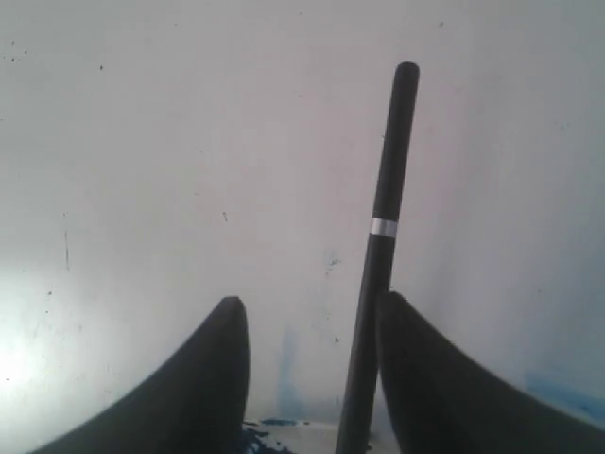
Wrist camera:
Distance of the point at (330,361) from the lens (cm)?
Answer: It's 21.0 centimeters away.
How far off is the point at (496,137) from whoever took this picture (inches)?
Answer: It's about 7.2 inches away.
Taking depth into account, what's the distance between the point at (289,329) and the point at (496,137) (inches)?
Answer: Best guess: 4.9 inches.
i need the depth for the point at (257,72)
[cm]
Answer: Somewhere near 25.2 centimeters.
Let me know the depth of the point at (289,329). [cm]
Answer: 22.3 centimeters from the camera.
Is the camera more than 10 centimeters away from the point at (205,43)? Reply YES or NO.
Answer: YES
